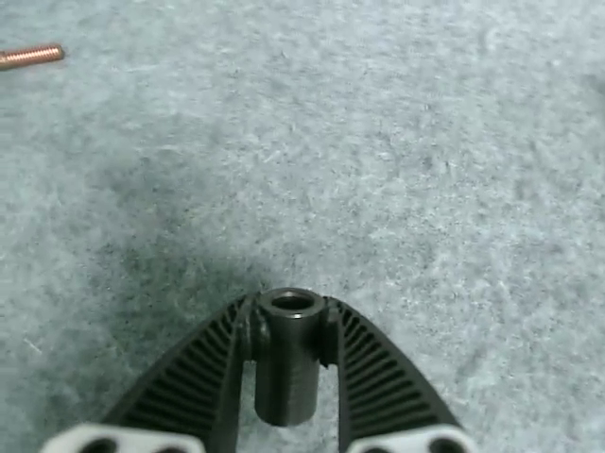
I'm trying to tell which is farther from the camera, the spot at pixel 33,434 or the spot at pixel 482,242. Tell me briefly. the spot at pixel 482,242
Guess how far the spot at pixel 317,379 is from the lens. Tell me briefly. Maybe 4.9 in.
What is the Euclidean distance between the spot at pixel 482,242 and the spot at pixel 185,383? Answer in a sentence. It's about 5.8 in.
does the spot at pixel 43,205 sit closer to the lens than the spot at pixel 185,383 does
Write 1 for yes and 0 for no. 0
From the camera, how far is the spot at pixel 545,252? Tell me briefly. Roughly 7.5 in.
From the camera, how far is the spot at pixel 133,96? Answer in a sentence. Its depth is about 8.9 in.
